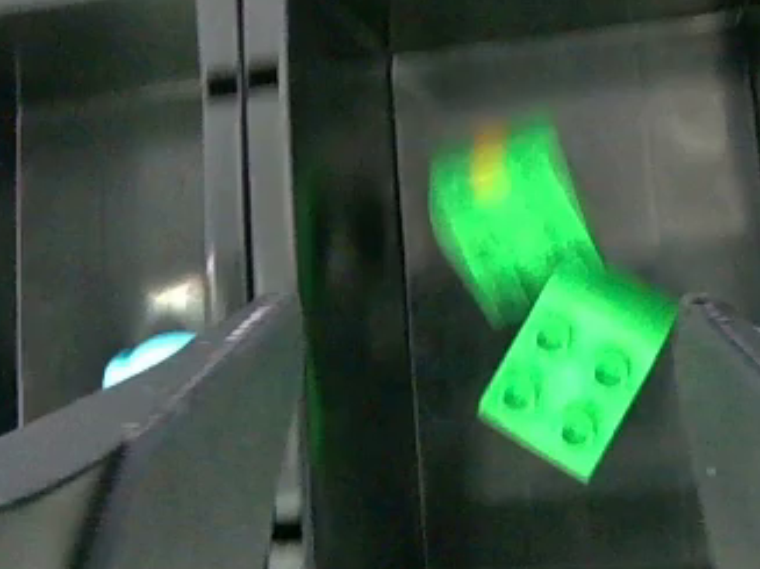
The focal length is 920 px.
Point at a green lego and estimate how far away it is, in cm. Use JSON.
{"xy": [577, 370], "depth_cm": 22.2}
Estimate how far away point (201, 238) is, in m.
0.265
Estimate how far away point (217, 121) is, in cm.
18.7
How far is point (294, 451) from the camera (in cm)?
17.3
